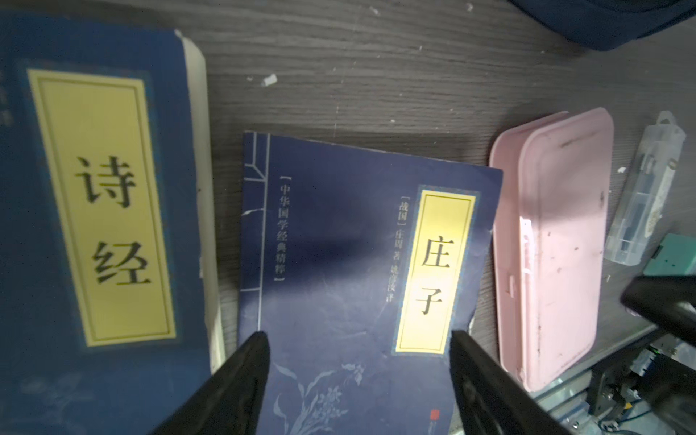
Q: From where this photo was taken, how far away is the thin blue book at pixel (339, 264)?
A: Depth: 5.0 in.
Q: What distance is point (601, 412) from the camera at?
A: Estimated at 12.2 in.
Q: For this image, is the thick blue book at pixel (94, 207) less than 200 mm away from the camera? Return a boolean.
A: True
